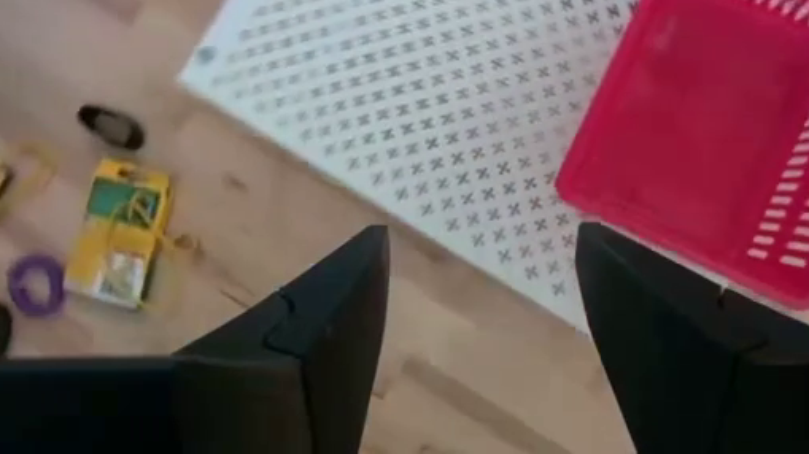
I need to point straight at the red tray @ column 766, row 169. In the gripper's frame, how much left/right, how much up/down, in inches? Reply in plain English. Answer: The sideways and vertical offset from the gripper's axis to the red tray @ column 766, row 169 is 6.0 in to the right and 1.5 in down.
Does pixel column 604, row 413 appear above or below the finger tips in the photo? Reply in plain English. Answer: Pixel column 604, row 413 appears below the finger tips in the photo.
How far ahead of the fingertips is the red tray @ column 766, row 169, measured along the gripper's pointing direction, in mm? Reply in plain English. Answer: In the gripper's forward direction, the gap from the tips to the red tray @ column 766, row 169 measures 148 mm.
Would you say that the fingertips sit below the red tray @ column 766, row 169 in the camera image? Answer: Yes.
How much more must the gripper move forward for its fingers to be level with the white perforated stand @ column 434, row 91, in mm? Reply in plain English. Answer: Only counting the approach direction, the white perforated stand @ column 434, row 91 is forward of the fingertip plane by 185 mm.
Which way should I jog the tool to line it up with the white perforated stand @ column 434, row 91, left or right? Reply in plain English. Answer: To line up with the white perforated stand @ column 434, row 91, the gripper must shift left.
